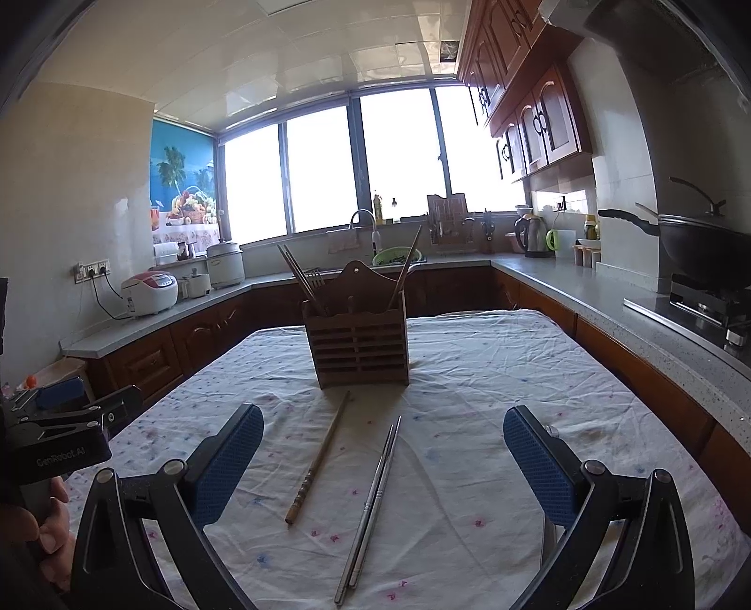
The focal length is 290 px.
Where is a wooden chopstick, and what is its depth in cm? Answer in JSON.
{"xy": [318, 462], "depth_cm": 27.6}
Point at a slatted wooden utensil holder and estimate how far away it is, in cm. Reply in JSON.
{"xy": [360, 346], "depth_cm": 42.2}
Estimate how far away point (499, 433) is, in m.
0.287
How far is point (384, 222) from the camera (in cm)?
199.7
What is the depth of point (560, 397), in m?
0.322
